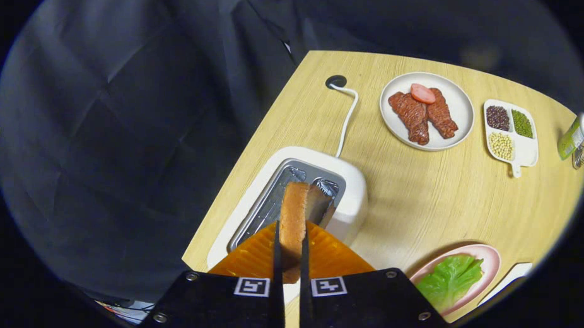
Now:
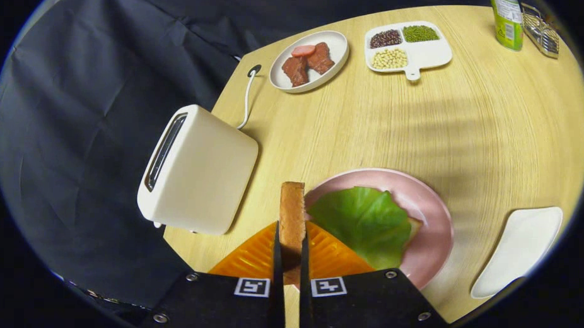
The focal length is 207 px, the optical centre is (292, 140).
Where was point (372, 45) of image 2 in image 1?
[489, 120]
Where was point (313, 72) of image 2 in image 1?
[432, 129]
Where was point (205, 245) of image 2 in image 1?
hidden
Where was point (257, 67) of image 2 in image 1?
[339, 79]
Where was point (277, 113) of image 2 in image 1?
[386, 162]
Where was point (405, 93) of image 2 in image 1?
[505, 184]
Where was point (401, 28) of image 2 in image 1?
[510, 110]
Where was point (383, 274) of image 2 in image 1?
on the gripper
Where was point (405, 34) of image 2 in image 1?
[514, 120]
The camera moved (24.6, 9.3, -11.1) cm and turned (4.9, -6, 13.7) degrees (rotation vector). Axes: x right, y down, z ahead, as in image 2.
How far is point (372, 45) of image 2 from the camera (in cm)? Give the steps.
In image 1: (489, 120)
Lens distortion: too large to triangulate
Depth by eye ~ 35.1 cm
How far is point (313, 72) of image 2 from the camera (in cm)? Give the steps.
In image 1: (432, 129)
Lens distortion: too large to triangulate
Depth by eye ~ 42.0 cm
